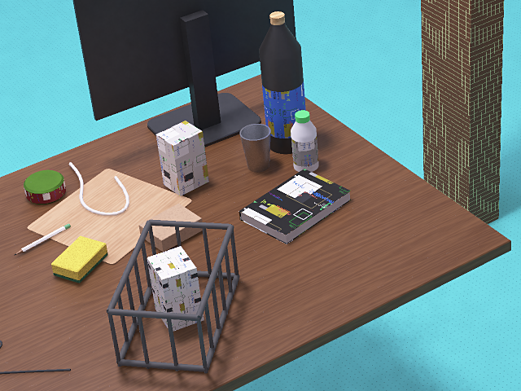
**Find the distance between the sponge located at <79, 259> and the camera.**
It's roughly 8.3 feet from the lens.

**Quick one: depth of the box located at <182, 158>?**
It's roughly 8.9 feet from the lens.

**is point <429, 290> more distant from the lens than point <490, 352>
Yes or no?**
No

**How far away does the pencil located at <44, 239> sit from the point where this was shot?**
The depth is 8.7 feet.

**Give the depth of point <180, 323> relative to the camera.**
Somewhere near 7.8 feet.

